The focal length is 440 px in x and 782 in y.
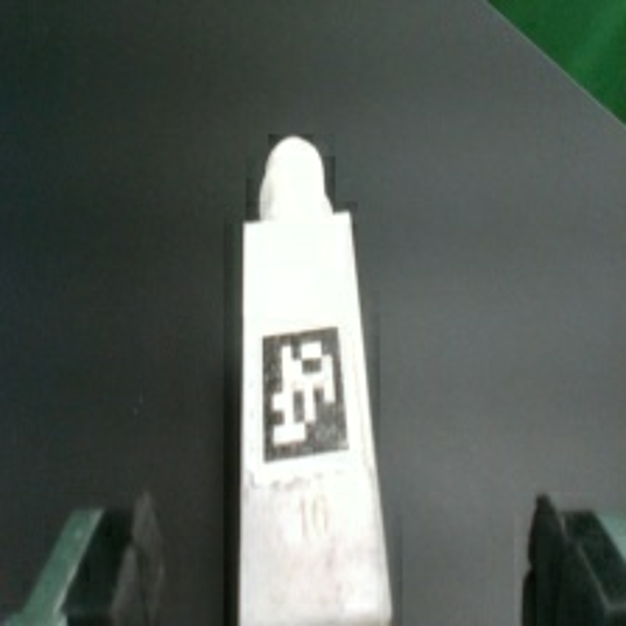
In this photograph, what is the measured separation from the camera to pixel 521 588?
0.120m

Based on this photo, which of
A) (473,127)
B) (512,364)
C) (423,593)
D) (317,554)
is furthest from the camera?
(473,127)

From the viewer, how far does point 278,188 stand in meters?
0.135

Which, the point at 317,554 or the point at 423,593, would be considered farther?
the point at 423,593

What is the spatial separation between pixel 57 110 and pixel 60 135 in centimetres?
1.0

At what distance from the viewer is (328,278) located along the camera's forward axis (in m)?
0.117

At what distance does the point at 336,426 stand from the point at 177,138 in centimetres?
11.6

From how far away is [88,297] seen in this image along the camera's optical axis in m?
0.155

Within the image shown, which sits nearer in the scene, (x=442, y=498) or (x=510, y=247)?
(x=442, y=498)

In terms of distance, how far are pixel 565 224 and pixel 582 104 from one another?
0.045 meters

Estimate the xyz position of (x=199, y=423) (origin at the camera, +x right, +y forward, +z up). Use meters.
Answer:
(-0.037, 0.138, -0.020)

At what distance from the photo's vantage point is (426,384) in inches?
5.60

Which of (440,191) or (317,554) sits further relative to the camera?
(440,191)

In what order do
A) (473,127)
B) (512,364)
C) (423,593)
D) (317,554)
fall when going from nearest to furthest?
1. (317,554)
2. (423,593)
3. (512,364)
4. (473,127)

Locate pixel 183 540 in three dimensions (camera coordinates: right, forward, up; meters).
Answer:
(-0.038, 0.125, -0.037)

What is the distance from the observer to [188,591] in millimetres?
120

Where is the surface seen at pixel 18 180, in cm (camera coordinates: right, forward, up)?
(-11.8, 17.5, 2.8)

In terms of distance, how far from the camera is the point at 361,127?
0.185 metres

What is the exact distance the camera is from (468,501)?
0.129 m

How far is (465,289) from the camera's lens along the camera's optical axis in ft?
0.511

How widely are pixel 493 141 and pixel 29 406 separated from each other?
0.178m

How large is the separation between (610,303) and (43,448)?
0.188 m

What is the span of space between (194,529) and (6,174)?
12.1 centimetres
